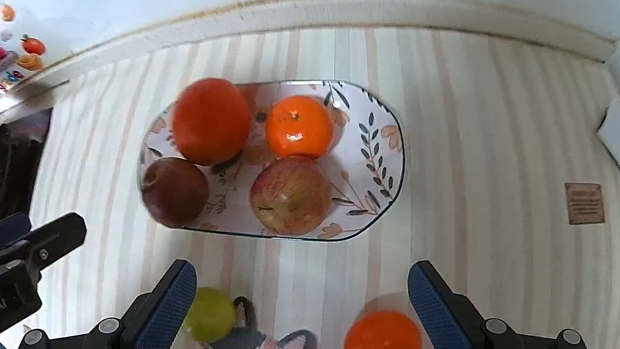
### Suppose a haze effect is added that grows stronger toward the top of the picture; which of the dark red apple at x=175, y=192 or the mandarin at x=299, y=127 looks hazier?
the mandarin

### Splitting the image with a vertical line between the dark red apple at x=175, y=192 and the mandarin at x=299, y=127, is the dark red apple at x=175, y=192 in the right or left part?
left

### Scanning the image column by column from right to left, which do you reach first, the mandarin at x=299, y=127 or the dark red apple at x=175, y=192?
the mandarin

